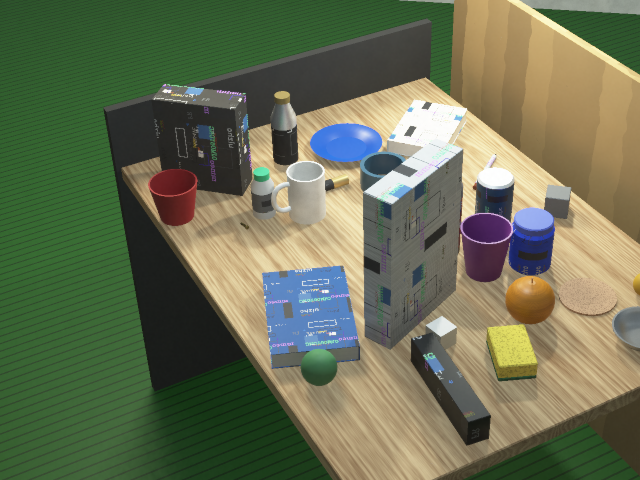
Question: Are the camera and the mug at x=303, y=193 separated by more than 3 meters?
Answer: no

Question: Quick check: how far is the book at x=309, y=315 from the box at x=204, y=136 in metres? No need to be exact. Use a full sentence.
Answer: Going straight from the book at x=309, y=315 to the box at x=204, y=136 covers 0.5 meters.

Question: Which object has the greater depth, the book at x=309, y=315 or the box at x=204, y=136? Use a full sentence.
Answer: Comparing the book at x=309, y=315 with the box at x=204, y=136, the object at greater depth is the box.

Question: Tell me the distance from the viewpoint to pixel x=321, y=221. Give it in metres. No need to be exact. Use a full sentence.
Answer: In this image, the depth of pixel x=321, y=221 is roughly 2.1 meters.

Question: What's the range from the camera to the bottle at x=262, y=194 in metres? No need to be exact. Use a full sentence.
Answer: Relative to the camera, the bottle at x=262, y=194 sits at a depth of 2.0 meters.

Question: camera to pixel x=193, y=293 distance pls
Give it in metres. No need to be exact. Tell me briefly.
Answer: The camera sees pixel x=193, y=293 at a depth of 2.5 meters.

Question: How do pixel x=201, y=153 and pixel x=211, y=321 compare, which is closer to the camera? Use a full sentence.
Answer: In the comparison between pixel x=201, y=153 and pixel x=211, y=321, the closer to the camera is pixel x=201, y=153.

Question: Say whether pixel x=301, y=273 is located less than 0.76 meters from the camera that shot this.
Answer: no

